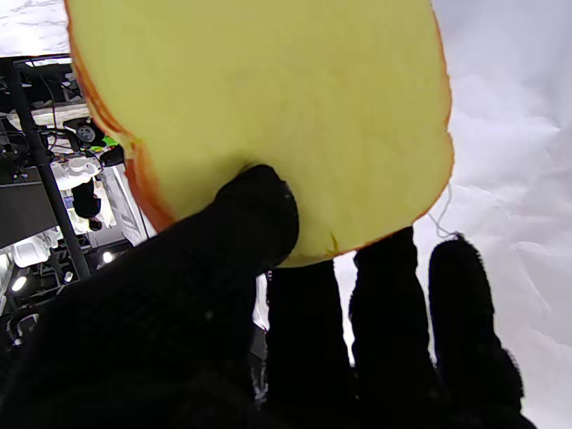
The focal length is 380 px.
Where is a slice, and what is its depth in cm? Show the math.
Pixel: (258, 57)
Opposite edges: (92, 110), (449, 110)
Apparent size = 449 - 92 = 357 px
Actual size ≈ 9.8 cm
Distance = focal length * actual size / apparent size = 380 * 9.8 / 357 = 10.4 cm
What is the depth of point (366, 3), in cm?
11.3
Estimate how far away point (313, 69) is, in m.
0.110
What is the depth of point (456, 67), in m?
0.685
